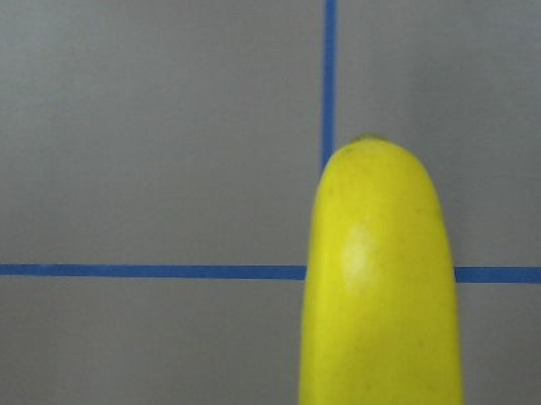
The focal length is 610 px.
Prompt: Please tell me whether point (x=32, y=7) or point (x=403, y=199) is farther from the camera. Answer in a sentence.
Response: That would be point (x=32, y=7).

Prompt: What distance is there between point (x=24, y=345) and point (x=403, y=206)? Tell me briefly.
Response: Just about 19.1 inches.

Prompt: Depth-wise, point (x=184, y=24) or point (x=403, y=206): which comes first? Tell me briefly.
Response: Point (x=403, y=206), by the look of it.

